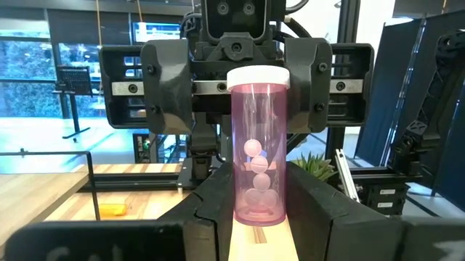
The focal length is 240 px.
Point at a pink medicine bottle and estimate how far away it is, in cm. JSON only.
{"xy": [257, 83], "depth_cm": 9.6}
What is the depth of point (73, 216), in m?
0.493
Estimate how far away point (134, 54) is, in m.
0.160
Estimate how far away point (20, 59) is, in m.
3.434
